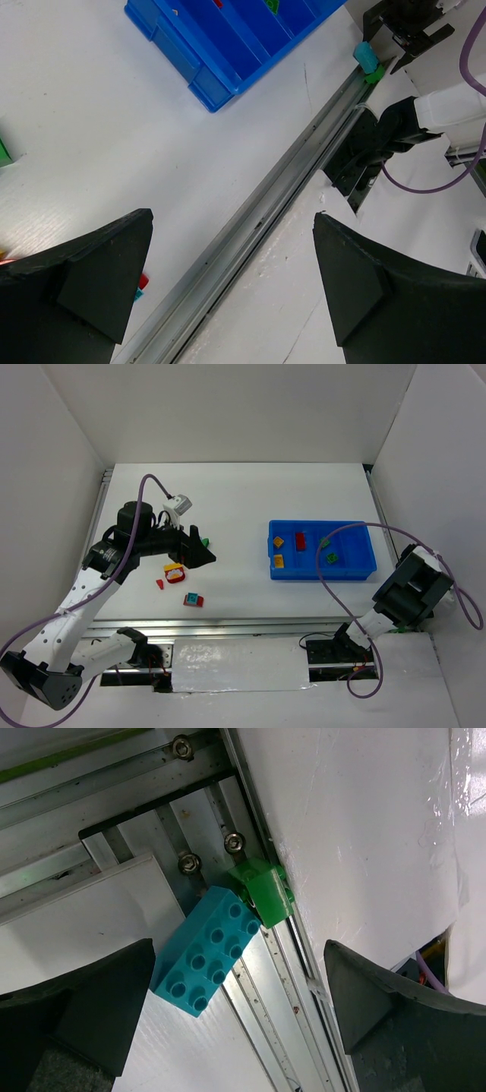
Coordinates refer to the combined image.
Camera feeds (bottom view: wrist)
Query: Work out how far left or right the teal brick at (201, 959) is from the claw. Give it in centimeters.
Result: Left by 1.8 cm
